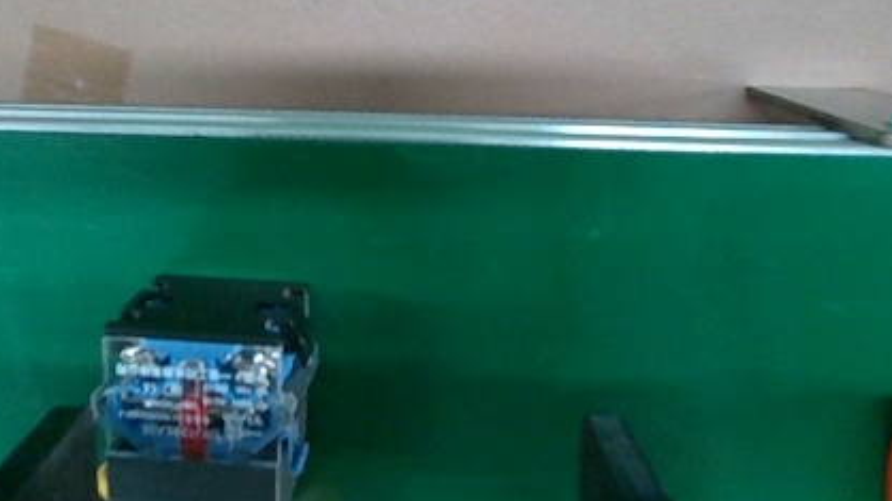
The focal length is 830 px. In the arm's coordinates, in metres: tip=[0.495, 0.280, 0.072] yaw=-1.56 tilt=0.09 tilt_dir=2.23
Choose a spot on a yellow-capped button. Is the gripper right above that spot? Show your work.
Yellow-capped button: pixel (208, 397)
Where the gripper would land: (351, 410)
Gap right in the image ≈ -0.021 m
Gap up in the image ≈ 0.017 m
Image right, in the arm's axes = (cos(yaw), sin(yaw)) = (cos(-1.56), sin(-1.56)) = (0.011, -1.000)
Image up, in the arm's axes = (-sin(yaw), cos(yaw)) = (1.000, 0.011)
Move = gap right × image right + gap up × image up = -0.021 × (0.011, -1.000) + 0.017 × (1.000, 0.011) = (0.017, 0.021) m
Goal = tip + move = (0.495, 0.280) + (0.017, 0.021) = (0.512, 0.301) m
Distance to move = √(0.017² + 0.021²) = 0.027 m
Lined up (within 0.02 m)? 0.027 ≥ 0.02, so no
